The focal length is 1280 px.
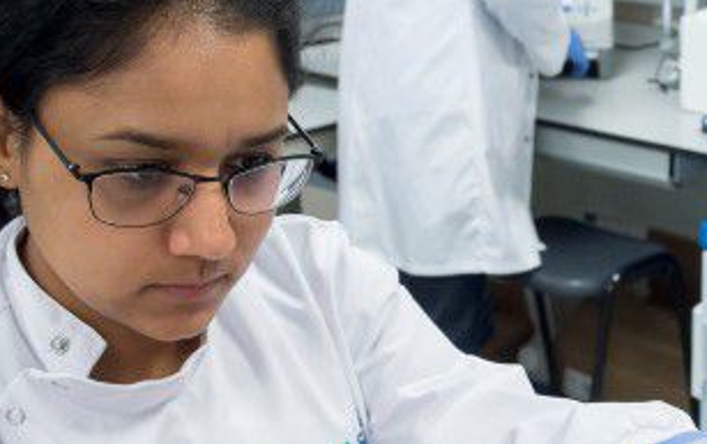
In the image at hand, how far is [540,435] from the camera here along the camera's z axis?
1108 mm

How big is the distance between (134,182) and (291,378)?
305 mm

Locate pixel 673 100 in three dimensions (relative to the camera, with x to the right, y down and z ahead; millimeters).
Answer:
(709, -270, 2811)

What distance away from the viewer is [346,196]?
8.87ft

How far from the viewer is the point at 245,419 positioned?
3.43 ft

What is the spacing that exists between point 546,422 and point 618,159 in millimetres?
1614

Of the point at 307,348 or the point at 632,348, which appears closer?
the point at 307,348

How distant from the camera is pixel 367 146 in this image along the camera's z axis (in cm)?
264

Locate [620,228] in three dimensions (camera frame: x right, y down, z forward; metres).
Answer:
(0.78, 0.02, 3.70)

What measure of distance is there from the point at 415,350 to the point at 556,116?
1633 millimetres

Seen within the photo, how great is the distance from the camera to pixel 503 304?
3703 mm

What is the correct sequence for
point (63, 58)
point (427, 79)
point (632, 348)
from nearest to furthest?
1. point (63, 58)
2. point (427, 79)
3. point (632, 348)

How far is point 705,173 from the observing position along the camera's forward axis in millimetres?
3397

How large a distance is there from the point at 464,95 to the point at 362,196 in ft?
1.07

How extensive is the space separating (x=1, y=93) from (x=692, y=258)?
2.85 m

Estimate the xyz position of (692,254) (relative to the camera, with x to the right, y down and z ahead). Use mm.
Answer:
(934, 89, 3504)

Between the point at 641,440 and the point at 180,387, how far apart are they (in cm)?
37

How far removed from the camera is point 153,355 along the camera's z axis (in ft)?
3.43

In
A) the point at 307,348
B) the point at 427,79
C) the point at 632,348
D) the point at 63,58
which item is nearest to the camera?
the point at 63,58

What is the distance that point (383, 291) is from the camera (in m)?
1.20

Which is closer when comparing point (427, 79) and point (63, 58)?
point (63, 58)

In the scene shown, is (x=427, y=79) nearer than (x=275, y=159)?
No

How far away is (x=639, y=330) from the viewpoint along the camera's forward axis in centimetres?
338
